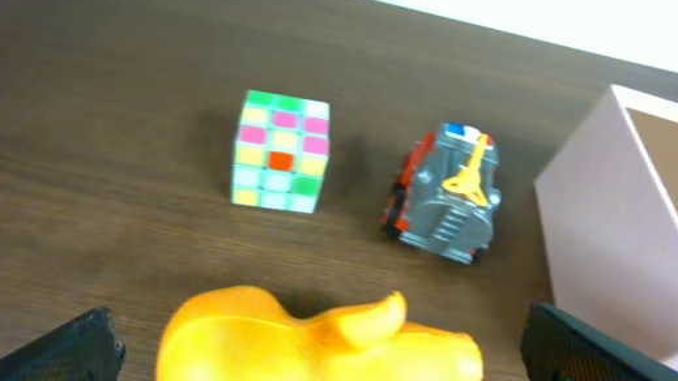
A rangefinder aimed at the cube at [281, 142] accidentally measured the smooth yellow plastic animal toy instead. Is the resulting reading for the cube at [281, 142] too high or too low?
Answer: too low
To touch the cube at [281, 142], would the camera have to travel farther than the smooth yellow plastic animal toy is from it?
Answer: yes
